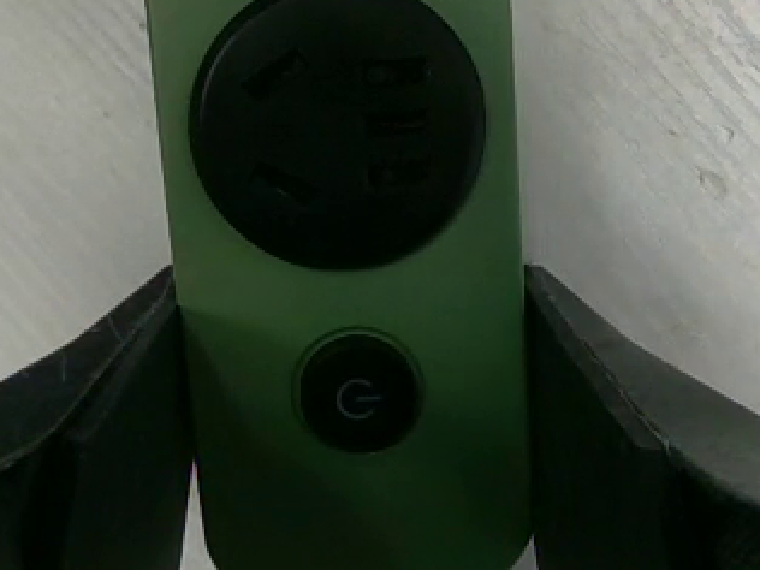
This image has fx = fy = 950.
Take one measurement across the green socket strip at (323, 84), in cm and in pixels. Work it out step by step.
Physical size ≈ 4.5 cm
Edge pixels: (156, 95), (511, 72)
Size in the image = √((511 - 156)² + (95 - 72)²) = 356 px
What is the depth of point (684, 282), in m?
0.147
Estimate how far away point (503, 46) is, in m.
0.119
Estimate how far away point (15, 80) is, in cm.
16.1
